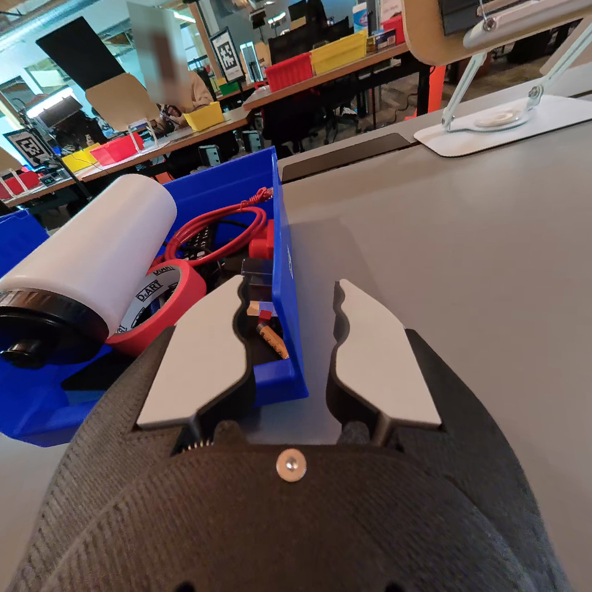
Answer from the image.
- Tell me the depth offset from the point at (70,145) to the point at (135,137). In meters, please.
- about -0.65m
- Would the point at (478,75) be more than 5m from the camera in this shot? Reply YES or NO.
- NO
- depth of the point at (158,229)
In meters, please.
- about 0.24m
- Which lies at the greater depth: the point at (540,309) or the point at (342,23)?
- the point at (342,23)
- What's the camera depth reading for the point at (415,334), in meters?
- about 0.09m
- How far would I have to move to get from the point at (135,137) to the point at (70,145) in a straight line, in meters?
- about 1.25m
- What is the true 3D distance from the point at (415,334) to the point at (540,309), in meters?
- about 0.17m
